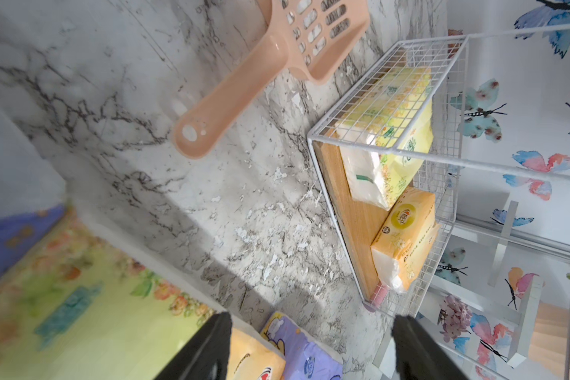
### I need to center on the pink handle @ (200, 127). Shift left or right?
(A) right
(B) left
(B)

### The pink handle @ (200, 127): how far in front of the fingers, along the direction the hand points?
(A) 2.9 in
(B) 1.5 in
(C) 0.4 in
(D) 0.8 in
(A)

